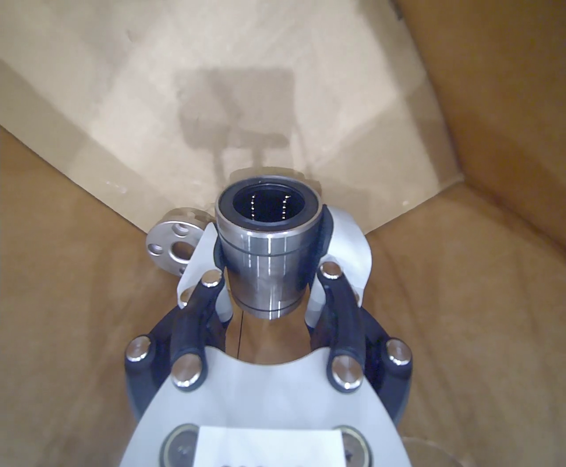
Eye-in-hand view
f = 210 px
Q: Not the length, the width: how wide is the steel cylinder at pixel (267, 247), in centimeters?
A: around 5.4 cm
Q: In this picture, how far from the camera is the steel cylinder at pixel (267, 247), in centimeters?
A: around 9.0 cm
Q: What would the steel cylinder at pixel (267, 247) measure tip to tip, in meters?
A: around 0.077 m
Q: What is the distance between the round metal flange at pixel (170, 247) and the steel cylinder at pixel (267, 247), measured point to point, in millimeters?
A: around 98 mm
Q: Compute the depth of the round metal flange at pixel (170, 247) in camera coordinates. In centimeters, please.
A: around 15.5 cm
